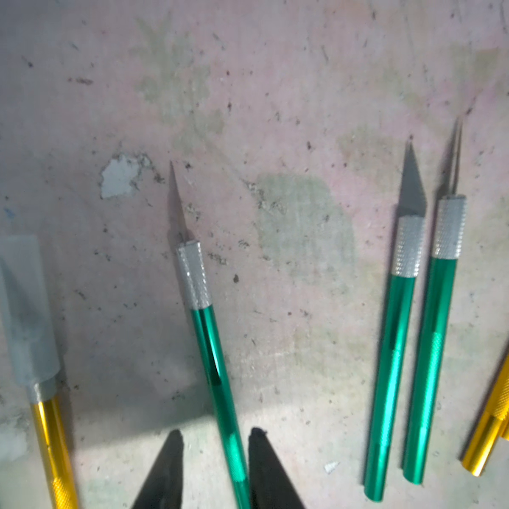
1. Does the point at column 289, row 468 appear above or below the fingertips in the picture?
below
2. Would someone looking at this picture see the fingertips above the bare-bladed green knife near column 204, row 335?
nope
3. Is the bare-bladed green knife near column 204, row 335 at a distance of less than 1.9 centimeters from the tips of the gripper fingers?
nope
